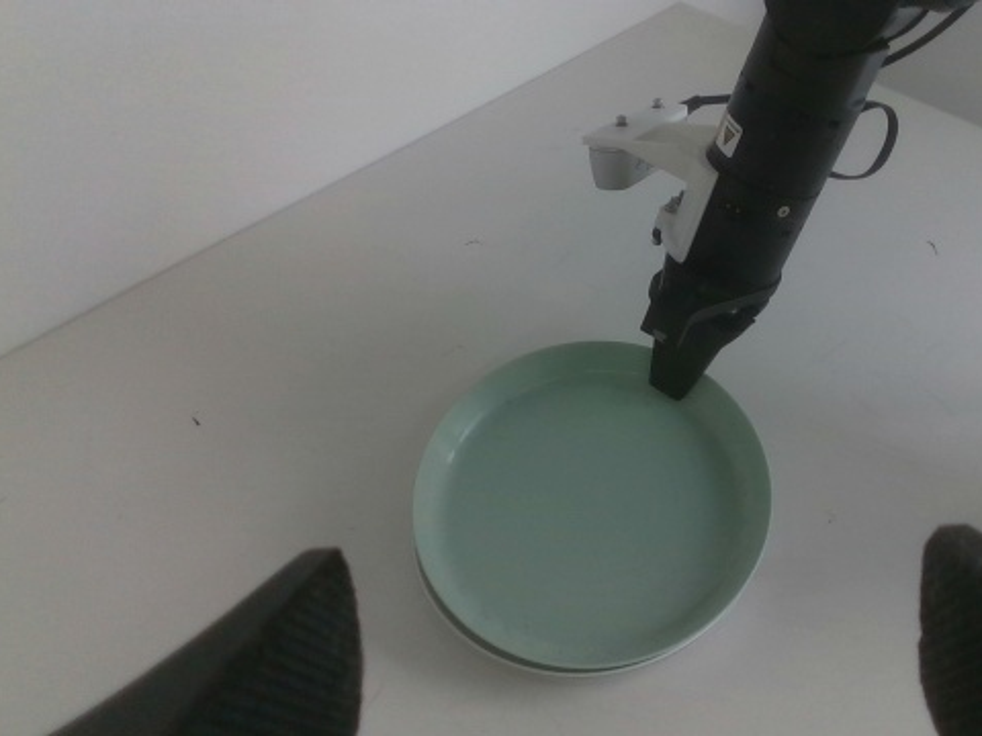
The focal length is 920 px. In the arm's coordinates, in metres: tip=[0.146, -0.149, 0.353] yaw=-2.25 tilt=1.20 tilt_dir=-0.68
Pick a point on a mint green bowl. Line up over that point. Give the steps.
Mint green bowl: at (586, 512)
Going straight down, the gripper lands: below the image
Offset right in the image ≈ -0.027 m
Offset up in the image ≈ 0.260 m
Image right, in the arm's axes = (cos(yaw), sin(yaw)) = (cos(-2.25), sin(-2.25)) = (-0.628, -0.778)
Image up, in the arm's axes = (-sin(yaw), cos(yaw)) = (0.778, -0.628)
Move = offset right × image right + offset up × image up = -0.027 × (-0.628, -0.778) + 0.260 × (0.778, -0.628) = (0.219, -0.142) m
Target = tip + move = (0.146, -0.149) + (0.219, -0.142) = (0.365, -0.291) m
Distance to move = √(0.219² + (-0.142)²) = 0.261 m
Lined up to begin with (within 0.02 m)? 0.261 ≥ 0.02, so no
